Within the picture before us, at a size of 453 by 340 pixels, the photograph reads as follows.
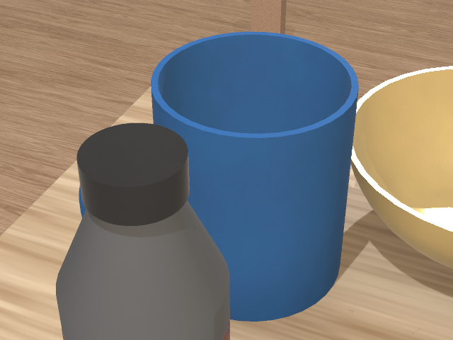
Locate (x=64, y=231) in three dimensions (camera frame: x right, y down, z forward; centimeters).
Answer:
(-8.4, 3.2, 43.5)

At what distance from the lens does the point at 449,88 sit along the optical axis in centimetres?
46.8

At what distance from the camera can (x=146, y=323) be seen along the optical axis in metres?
0.233

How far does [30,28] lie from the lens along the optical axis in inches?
98.63

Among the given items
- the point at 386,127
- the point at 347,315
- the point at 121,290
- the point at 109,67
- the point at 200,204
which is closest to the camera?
the point at 121,290

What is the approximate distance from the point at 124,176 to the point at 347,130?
0.496ft

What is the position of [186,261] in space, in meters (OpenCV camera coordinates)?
(-0.011, 0.026, 0.235)

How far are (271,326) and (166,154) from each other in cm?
17.6

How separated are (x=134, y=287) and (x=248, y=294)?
15.0 centimetres

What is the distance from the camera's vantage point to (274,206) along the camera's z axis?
1.132ft

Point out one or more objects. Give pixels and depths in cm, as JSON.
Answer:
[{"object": "mug", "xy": [265, 176], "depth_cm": 33.5}]

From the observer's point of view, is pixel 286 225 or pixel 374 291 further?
pixel 374 291

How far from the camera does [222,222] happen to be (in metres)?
0.352

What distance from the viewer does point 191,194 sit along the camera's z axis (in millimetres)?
352

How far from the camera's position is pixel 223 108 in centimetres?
41.4

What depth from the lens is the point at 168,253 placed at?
0.231m

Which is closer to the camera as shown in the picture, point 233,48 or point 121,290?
point 121,290
